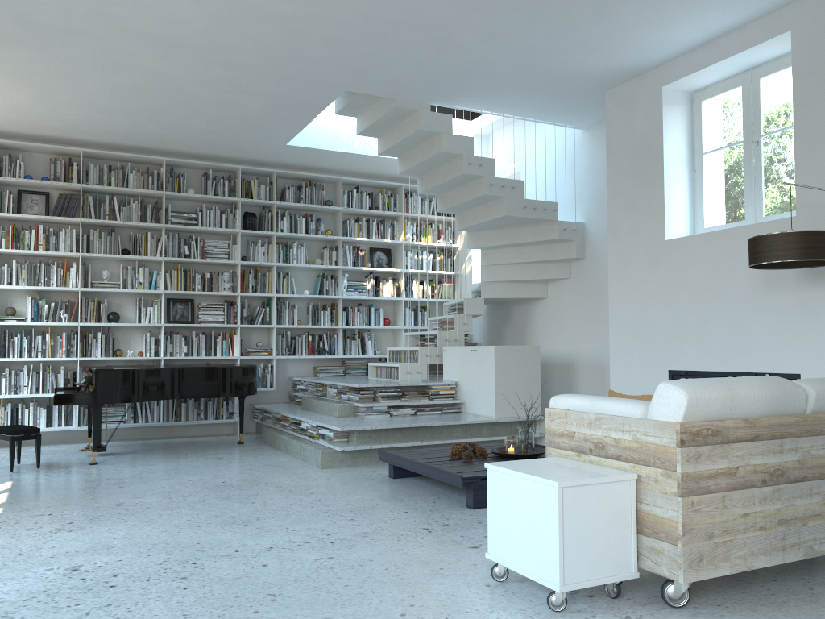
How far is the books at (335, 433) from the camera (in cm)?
621.3
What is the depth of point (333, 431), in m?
6.21
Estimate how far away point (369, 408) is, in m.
6.78
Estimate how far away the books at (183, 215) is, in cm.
821.4
